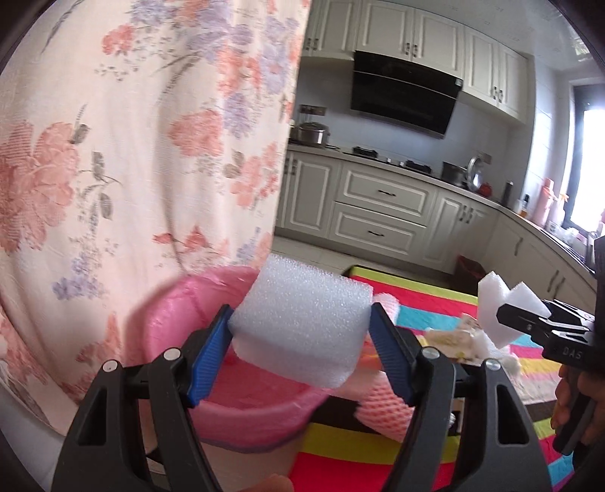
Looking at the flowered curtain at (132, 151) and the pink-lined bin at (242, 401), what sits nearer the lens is the flowered curtain.
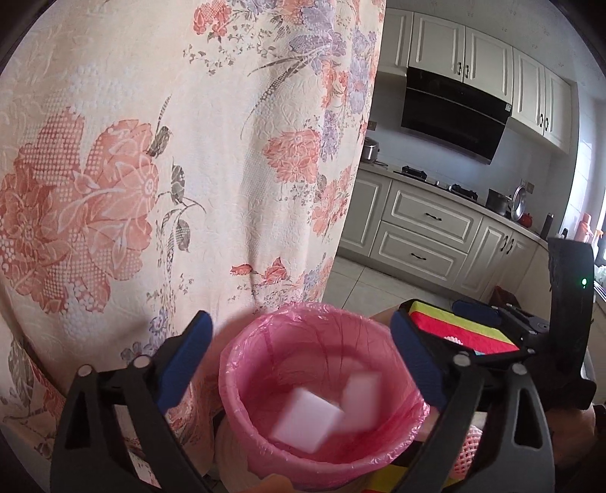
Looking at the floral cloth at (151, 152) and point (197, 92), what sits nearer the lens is the floral cloth at (151, 152).
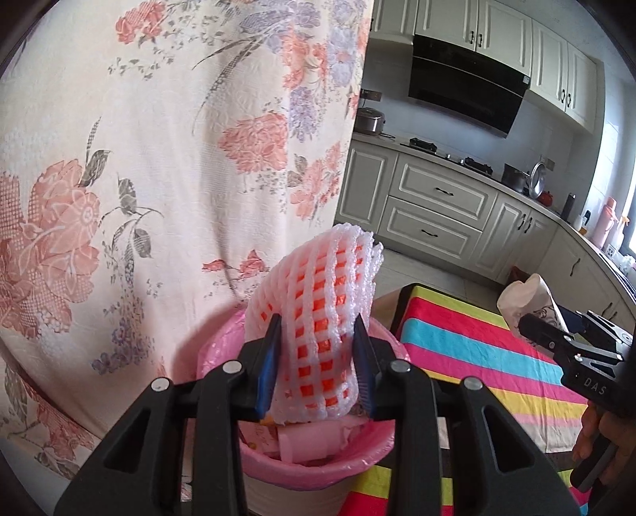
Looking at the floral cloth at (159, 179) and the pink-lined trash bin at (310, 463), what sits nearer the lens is the floral cloth.
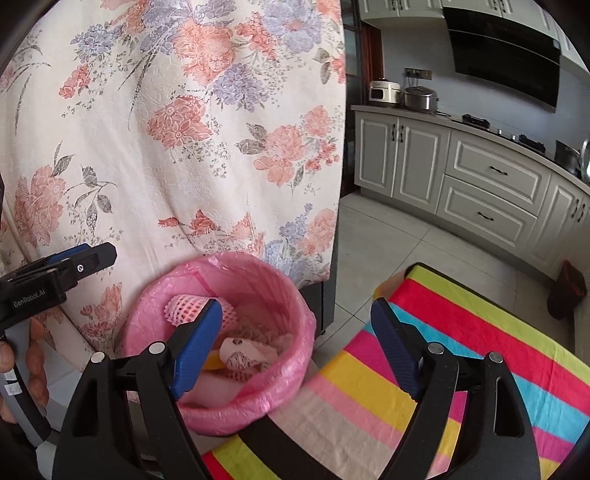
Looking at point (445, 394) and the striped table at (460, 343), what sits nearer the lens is point (445, 394).
